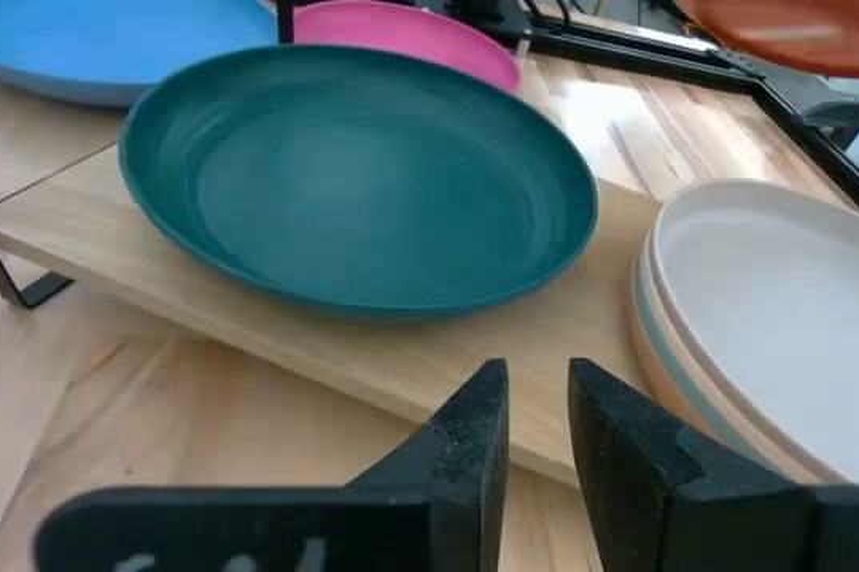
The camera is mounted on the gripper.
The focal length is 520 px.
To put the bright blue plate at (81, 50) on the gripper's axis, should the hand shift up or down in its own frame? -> Up
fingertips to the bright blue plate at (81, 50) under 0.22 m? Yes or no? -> No
